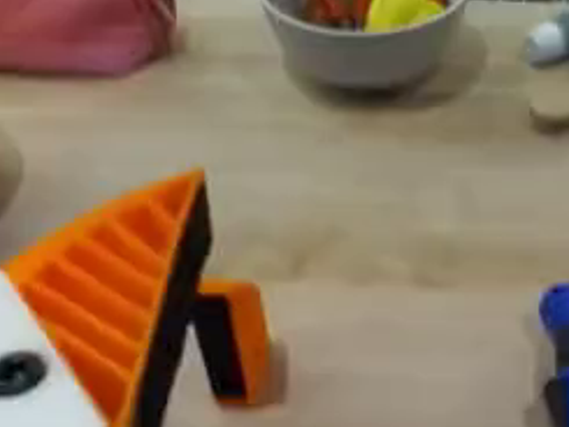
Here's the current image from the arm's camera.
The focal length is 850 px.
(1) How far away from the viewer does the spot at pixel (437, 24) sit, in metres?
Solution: I'd say 0.532 m.
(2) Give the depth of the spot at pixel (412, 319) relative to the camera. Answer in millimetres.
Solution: 451 mm from the camera.
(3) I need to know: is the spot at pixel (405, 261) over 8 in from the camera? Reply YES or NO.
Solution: YES
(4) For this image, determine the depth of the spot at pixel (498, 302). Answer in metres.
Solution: Approximately 0.452 m.
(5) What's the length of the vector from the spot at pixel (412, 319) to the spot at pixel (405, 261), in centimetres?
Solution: ~4.2 cm
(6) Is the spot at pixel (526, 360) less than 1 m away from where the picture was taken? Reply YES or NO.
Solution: YES
